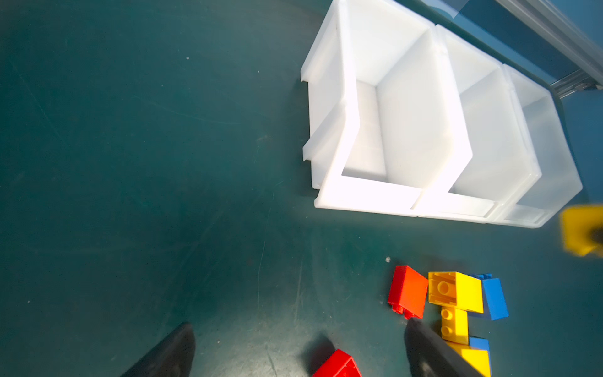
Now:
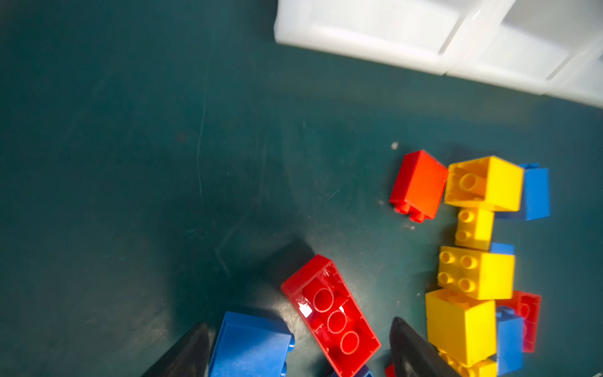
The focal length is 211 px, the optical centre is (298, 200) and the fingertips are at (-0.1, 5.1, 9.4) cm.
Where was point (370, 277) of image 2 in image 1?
[377, 369]
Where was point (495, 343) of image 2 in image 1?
out of view
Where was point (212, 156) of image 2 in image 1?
[267, 273]
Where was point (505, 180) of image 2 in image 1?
[469, 290]
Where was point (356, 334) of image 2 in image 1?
out of view
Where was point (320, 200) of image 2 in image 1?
[338, 303]
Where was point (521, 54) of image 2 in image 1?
[463, 205]
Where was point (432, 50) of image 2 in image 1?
[406, 207]
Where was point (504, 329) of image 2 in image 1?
out of view
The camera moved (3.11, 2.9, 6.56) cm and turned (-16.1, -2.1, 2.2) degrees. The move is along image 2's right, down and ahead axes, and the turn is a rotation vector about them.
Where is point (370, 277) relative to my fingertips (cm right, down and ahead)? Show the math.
In image 1: (377, 369)
Lens distortion: small, but non-square pixels can throw off triangulation
Estimated depth ≈ 15.6 cm
Right of the camera ≈ 5.3 cm
Down from the camera ≈ 5.3 cm
Offset = (right, down, depth) - fingertips = (5.3, 5.3, 15.6) - (-0.1, 5.1, 9.4) = (5.4, 0.2, 6.2) cm
Would the fingertips close on that exact spot? no
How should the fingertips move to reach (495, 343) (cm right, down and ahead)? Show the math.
In image 1: out of view, so can't triangulate
Estimated depth ≈ 15.9 cm
Right of the camera ≈ 14.9 cm
Down from the camera ≈ 10.1 cm
Offset = (right, down, depth) - fingertips = (14.9, 10.1, 15.9) - (-0.1, 5.1, 9.4) = (15.0, 5.0, 6.5) cm
Would the fingertips close on that exact spot? no
